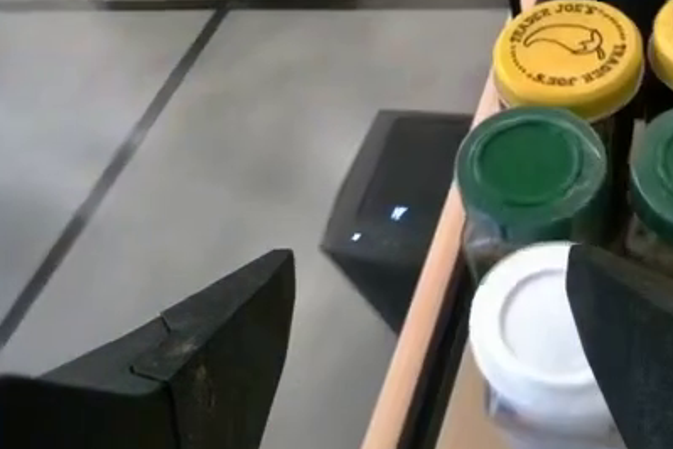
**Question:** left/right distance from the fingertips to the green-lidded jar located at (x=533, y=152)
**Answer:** It's 33 mm to the right.

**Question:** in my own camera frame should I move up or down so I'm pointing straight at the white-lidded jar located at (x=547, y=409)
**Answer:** Down, in the camera frame.

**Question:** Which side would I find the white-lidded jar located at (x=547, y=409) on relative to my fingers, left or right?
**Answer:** That's right.

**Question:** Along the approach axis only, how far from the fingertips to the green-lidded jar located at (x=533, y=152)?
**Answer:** About 55 mm along the axis.

